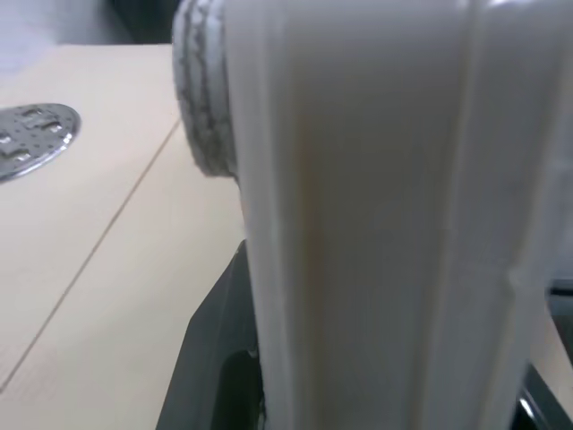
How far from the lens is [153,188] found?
0.394 meters

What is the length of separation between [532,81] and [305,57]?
2.9 cm

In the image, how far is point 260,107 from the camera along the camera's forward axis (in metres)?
0.047

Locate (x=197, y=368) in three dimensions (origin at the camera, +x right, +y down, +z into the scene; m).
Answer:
(-0.014, 0.024, 0.056)

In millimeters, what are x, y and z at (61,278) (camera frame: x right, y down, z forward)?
(-206, 56, 319)

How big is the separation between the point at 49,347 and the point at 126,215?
0.463ft

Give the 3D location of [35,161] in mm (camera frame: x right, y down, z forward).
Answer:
(-320, -70, 444)

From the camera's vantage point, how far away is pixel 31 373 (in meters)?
0.261

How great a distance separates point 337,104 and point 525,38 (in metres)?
0.024

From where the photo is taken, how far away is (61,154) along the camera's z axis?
452mm

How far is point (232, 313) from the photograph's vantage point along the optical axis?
0.063 metres

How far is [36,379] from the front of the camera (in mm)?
258

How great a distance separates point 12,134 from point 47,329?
0.345 m

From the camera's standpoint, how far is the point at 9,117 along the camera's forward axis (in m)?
0.518

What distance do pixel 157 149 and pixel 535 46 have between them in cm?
45.0

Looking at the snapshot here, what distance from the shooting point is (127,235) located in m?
0.349

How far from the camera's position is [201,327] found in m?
0.062
